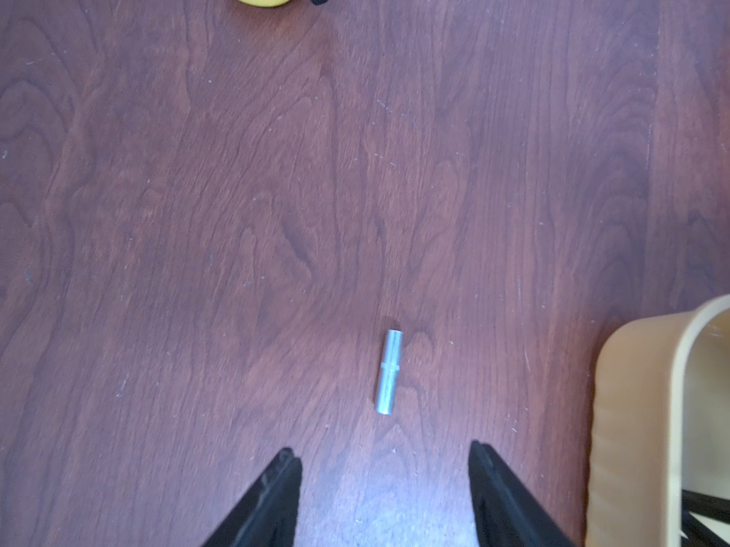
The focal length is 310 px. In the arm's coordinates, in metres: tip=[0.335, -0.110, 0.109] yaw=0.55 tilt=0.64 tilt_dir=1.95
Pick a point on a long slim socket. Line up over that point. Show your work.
Long slim socket: at (390, 365)
Going straight down, the gripper lands at: (371, 389)
Gap right in the image ~ 0.011 m
Gap up in the image ~ 0.014 m
Image right, in the arm's axes = (cos(yaw), sin(yaw)) = (cos(0.55), sin(0.55)) = (0.853, 0.523)
Image up, in the arm's axes = (-sin(yaw), cos(yaw)) = (-0.523, 0.853)
Move = gap right * image right + gap up * image up = 0.011 * (0.853, 0.523) + 0.014 * (-0.523, 0.853) = (0.002, 0.018) m
New position = tip + move = (0.335, -0.110) + (0.002, 0.018) = (0.337, -0.092) m
Distance to move = sqrt(0.002**2 + 0.018**2) = 0.018 m
Lined up already (within 0.02 m)? 0.018 < 0.02, so yes
